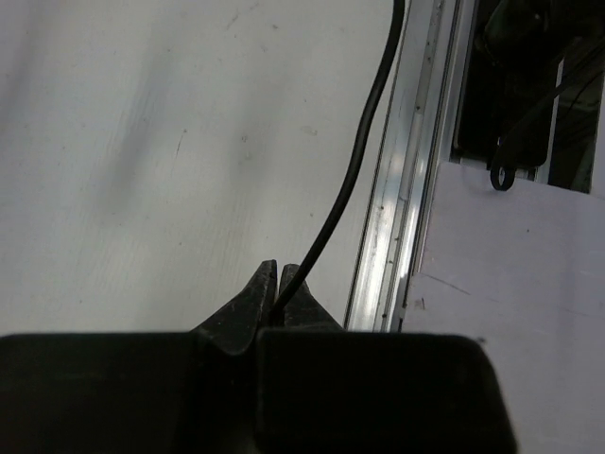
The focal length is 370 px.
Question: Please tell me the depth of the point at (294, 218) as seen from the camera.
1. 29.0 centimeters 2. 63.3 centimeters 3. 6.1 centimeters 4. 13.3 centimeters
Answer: 1. 29.0 centimeters

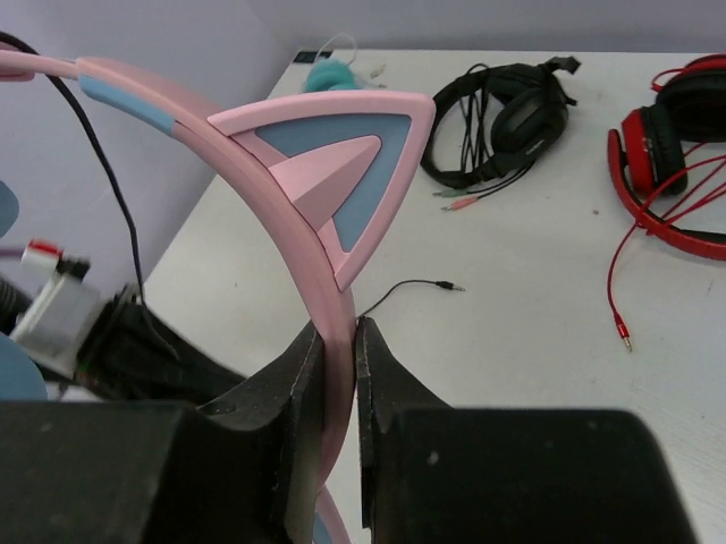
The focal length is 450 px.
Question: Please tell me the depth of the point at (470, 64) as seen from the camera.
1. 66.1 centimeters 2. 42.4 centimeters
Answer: 1. 66.1 centimeters

